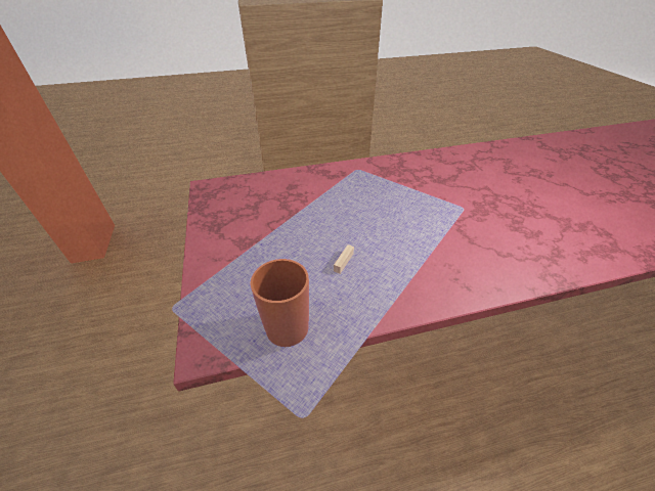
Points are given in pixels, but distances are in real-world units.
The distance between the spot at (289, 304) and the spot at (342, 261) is 23 centimetres.
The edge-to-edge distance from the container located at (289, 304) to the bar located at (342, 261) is 12 centimetres.
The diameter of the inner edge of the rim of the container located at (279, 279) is 8 centimetres.
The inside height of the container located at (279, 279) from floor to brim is 12 centimetres.
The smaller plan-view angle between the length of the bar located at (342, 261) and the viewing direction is 28 deg.
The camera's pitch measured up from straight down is 47 deg.
